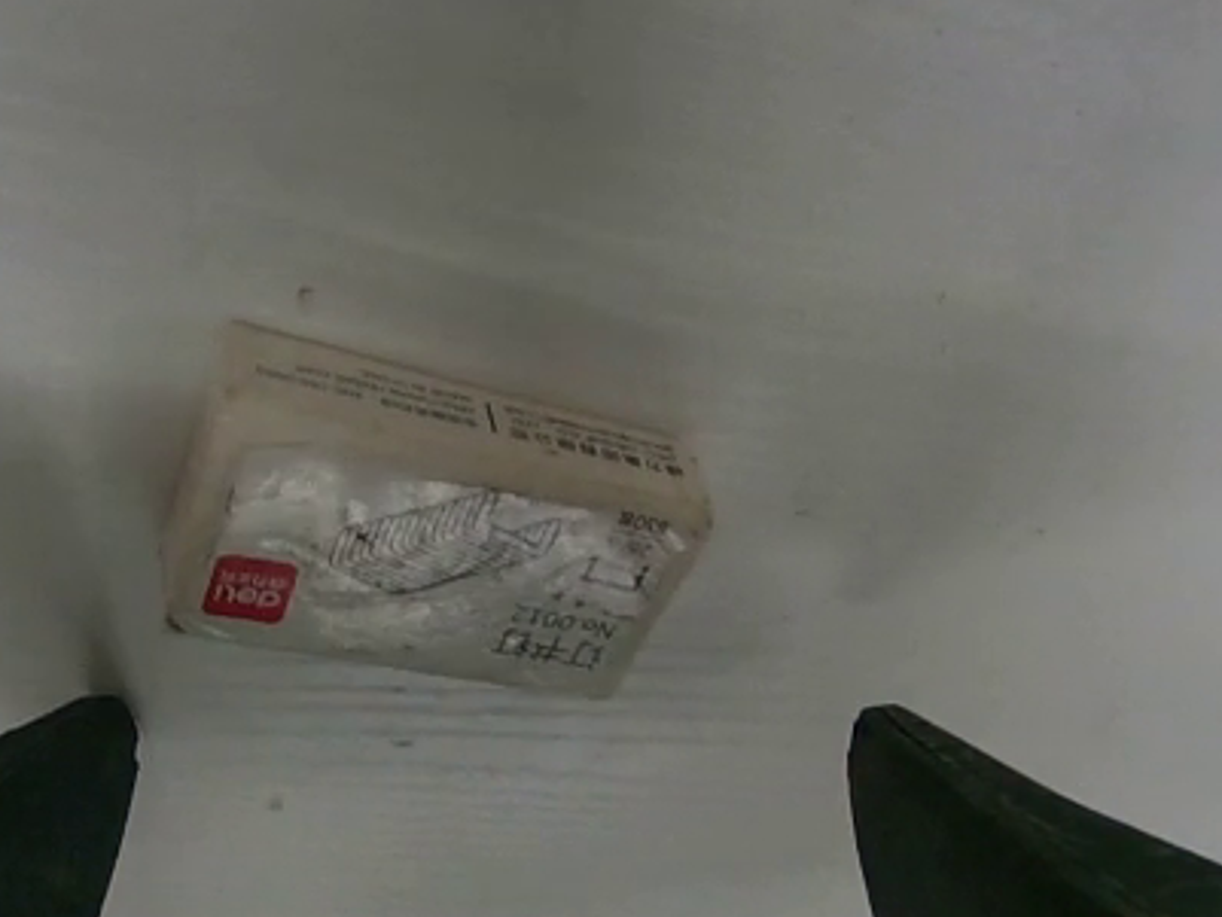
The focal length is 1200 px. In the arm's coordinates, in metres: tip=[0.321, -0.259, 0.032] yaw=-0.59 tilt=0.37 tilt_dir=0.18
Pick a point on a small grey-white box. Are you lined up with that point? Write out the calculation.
Small grey-white box: pixel (440, 552)
Spot straight below the gripper: (468, 678)
Offset right in the picture ≈ -0.006 m
Offset up in the picture ≈ 0.032 m
Picture right, in the arm's axes = (cos(yaw), sin(yaw)) = (cos(-0.59), sin(-0.59)) = (0.831, -0.556)
Picture up, in the arm's axes = (-sin(yaw), cos(yaw)) = (0.556, 0.831)
Move = offset right × picture right + offset up × picture up = -0.006 × (0.831, -0.556) + 0.032 × (0.556, 0.831) = (0.013, 0.030) m
Target = tip + move = (0.321, -0.259) + (0.013, 0.030) = (0.334, -0.229) m
Length of the move = √(0.013² + 0.030²) = 0.033 m
Lined up (within 0.02 m)? 0.033 ≥ 0.02, so no
